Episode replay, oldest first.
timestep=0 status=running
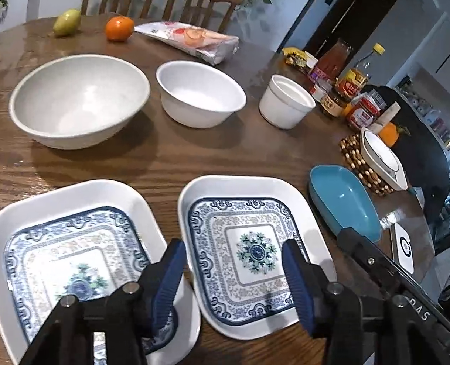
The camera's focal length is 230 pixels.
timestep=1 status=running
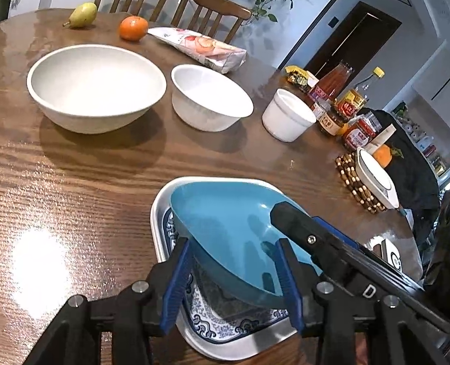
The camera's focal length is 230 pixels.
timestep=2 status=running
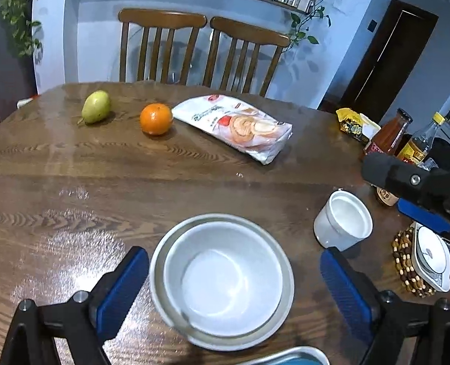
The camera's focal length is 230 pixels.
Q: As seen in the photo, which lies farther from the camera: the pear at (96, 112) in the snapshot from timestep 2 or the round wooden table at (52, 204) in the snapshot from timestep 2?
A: The pear.
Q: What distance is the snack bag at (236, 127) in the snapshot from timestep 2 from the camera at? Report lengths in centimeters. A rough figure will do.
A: About 39 cm.
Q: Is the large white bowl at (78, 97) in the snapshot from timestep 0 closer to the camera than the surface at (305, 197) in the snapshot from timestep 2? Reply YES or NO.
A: YES.
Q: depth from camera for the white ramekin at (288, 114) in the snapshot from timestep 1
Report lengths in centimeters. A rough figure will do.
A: About 33 cm.
